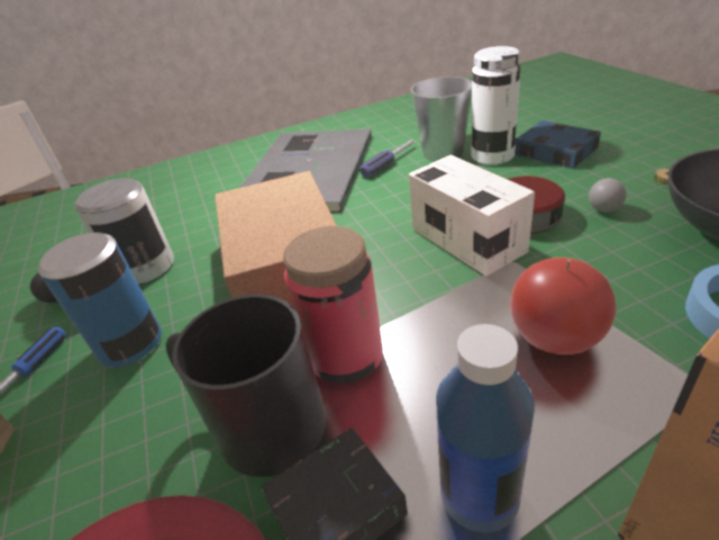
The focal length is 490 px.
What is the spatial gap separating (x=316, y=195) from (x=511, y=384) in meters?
0.373

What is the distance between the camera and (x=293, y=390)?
0.339 meters

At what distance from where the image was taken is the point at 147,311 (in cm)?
48.5

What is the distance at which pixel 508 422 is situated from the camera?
0.256m

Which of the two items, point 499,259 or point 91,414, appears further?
point 499,259

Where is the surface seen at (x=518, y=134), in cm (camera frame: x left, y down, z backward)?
(-25.6, -21.8, -78.7)

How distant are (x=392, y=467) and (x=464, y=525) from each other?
6.5 cm

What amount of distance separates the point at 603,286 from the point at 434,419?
17.2cm

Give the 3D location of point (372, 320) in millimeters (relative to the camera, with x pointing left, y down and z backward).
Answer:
(-11, 41, -404)

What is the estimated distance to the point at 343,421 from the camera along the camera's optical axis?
0.402 metres

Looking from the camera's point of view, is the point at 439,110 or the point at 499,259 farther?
the point at 439,110

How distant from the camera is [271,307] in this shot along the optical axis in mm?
378

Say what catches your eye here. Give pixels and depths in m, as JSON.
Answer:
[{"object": "box", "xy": [471, 213], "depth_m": 0.496}, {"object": "book", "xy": [318, 156], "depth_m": 0.777}, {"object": "screwdriver", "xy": [34, 356], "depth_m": 0.494}]

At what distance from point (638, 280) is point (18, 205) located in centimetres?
91.7

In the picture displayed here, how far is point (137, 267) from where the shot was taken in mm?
574

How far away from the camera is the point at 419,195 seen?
22.14 inches

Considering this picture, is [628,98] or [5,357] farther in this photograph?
[628,98]

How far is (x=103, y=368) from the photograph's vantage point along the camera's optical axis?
48.8 cm
